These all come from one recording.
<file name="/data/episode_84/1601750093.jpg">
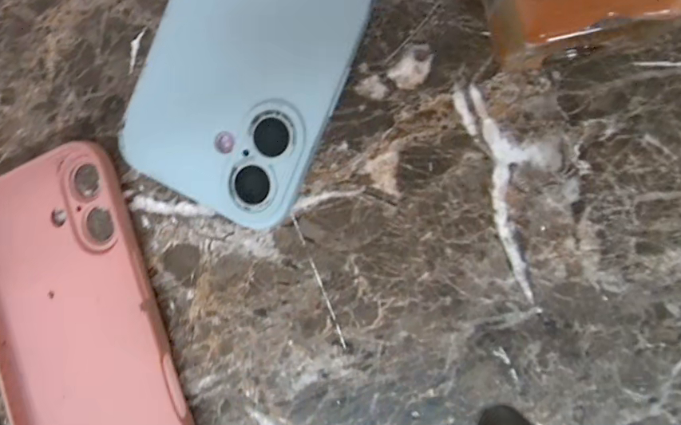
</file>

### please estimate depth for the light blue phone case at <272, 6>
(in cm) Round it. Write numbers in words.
nineteen centimetres

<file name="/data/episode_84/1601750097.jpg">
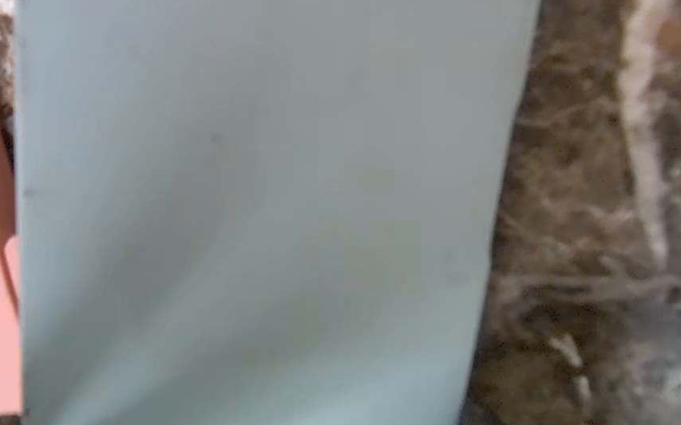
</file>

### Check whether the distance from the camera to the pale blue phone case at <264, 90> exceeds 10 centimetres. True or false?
false

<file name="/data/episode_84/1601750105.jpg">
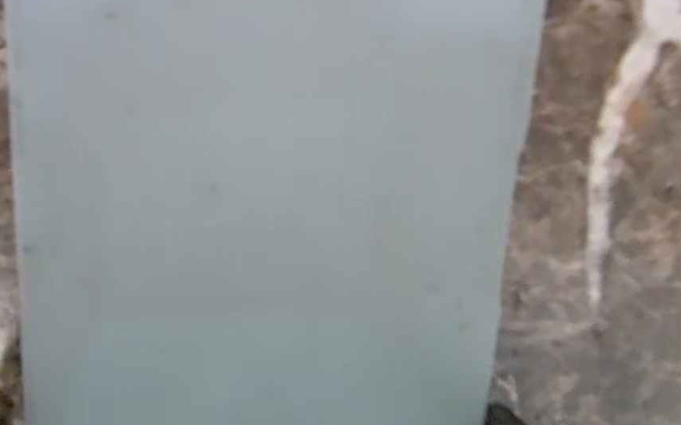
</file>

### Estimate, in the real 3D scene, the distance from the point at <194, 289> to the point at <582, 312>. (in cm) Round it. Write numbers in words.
seven centimetres

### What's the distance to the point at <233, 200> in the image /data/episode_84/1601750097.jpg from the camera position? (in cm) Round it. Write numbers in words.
eight centimetres

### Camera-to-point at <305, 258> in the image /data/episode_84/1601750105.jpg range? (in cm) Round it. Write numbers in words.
eight centimetres

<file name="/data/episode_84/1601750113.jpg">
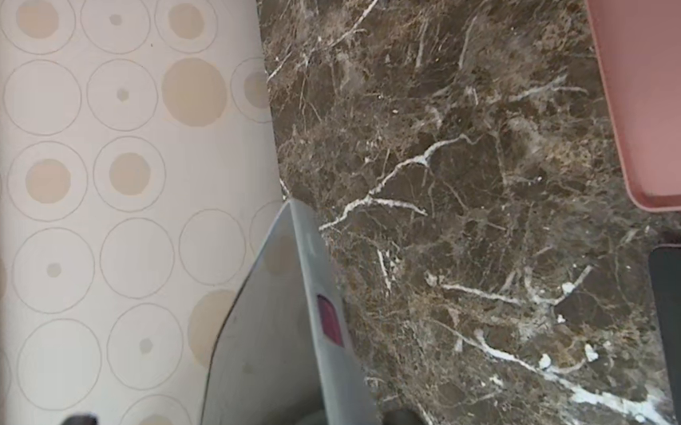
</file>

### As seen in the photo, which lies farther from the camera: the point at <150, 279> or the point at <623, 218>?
the point at <150, 279>

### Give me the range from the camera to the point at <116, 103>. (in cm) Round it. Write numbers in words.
seventy-three centimetres

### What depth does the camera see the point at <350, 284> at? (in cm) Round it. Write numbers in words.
sixty-five centimetres

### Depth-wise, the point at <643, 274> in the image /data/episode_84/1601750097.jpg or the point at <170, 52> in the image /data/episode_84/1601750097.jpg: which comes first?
the point at <170, 52> in the image /data/episode_84/1601750097.jpg

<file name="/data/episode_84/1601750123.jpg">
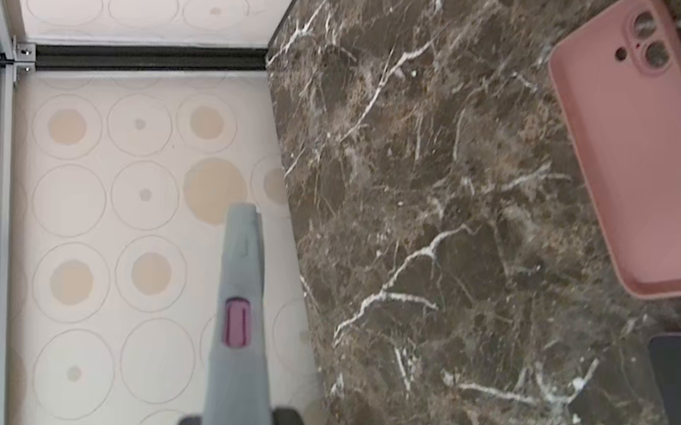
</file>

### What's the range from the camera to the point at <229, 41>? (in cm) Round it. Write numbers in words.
eighty-seven centimetres

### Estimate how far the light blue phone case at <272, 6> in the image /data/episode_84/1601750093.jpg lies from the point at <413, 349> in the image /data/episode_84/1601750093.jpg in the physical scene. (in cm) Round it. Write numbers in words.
thirteen centimetres

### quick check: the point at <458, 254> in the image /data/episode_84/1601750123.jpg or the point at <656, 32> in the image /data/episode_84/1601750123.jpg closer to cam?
the point at <656, 32> in the image /data/episode_84/1601750123.jpg

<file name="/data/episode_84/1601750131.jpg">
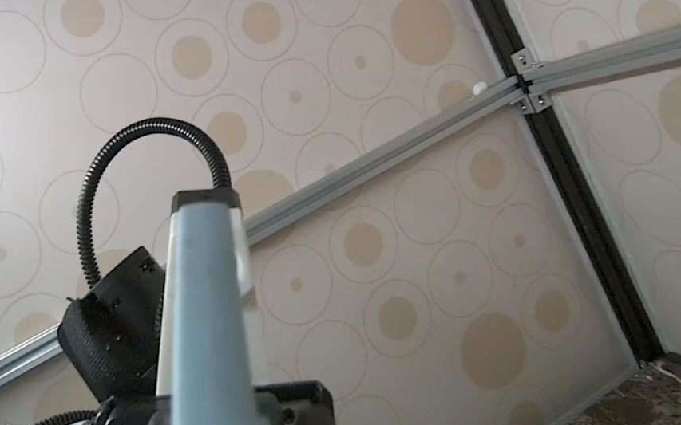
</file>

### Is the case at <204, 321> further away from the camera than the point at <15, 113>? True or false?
false

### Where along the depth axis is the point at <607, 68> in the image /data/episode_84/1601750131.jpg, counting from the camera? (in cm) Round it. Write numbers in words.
seventy-one centimetres

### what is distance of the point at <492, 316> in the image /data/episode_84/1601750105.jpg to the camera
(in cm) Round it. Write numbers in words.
nine centimetres

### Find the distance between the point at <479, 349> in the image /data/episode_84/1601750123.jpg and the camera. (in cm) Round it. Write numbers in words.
forty-eight centimetres

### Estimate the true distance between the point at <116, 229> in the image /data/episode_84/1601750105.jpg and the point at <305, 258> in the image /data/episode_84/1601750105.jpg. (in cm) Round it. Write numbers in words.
three centimetres

